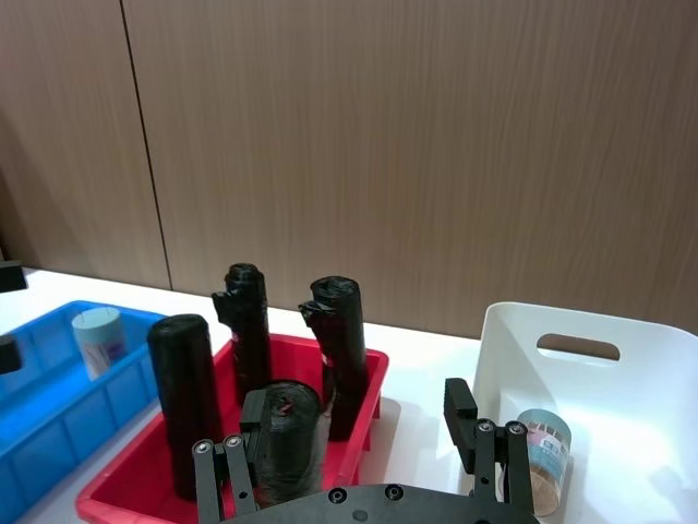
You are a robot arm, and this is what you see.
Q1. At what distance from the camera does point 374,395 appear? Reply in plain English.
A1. The depth of point 374,395 is 39.1 centimeters.

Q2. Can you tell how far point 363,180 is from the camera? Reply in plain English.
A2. The distance from the camera to point 363,180 is 57.9 centimeters.

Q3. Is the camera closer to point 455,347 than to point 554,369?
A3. nope

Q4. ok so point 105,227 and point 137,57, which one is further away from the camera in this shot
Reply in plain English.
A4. Of point 105,227 and point 137,57, the more remote from the camera is point 105,227.

